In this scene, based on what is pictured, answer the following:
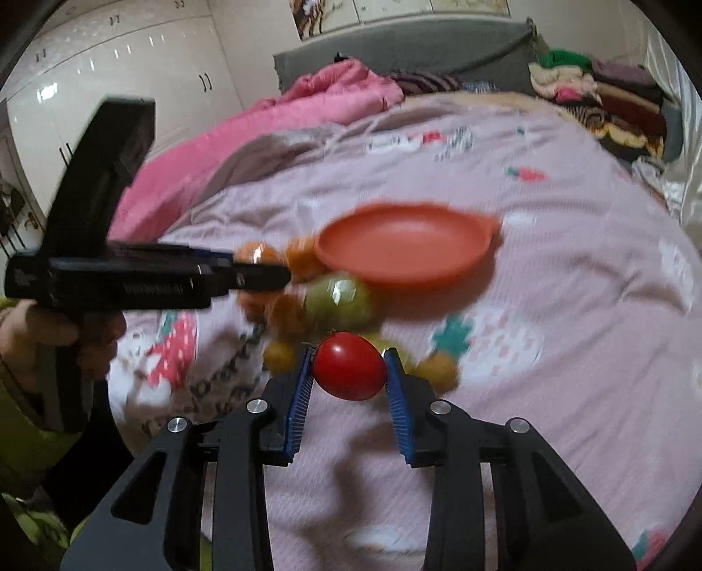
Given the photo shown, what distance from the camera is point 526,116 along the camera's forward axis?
1.837 ft

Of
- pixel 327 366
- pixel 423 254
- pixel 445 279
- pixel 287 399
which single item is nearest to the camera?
pixel 287 399

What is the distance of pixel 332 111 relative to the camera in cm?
63.6

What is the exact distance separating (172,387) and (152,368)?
0.043 metres

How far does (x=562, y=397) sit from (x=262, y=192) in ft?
1.454

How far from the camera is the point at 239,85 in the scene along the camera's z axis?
6.858ft

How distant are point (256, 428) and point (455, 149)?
0.493 metres

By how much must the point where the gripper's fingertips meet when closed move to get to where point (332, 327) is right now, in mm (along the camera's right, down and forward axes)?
(-12, -10, 60)

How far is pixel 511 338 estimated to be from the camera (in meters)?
0.153

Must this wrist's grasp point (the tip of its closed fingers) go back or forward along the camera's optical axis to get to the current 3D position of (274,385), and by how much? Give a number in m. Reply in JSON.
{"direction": "back", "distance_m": 0.037}

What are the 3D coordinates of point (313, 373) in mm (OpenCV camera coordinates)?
(-15, 36, 112)

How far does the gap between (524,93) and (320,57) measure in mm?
1532

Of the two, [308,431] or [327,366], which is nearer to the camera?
[327,366]

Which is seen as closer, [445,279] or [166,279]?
[166,279]

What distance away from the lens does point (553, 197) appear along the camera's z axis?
0.765 feet

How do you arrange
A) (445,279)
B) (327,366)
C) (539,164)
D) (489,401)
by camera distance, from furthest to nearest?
(539,164) > (445,279) > (489,401) > (327,366)

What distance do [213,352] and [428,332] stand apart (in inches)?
7.03

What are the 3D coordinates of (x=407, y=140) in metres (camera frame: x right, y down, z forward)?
(0.121, -0.301, 0.478)

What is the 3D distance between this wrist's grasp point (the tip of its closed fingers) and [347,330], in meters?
0.061

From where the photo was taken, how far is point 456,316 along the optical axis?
177 millimetres

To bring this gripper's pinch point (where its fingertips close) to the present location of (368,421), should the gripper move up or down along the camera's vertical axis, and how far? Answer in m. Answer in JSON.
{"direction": "down", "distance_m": 0.042}

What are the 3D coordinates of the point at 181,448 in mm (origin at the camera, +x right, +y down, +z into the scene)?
(-45, 43, 54)

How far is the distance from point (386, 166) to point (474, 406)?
358 mm

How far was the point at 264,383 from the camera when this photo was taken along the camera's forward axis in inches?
7.21

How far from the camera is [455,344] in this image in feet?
0.545

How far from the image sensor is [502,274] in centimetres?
18.6

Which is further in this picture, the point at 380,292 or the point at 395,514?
the point at 380,292
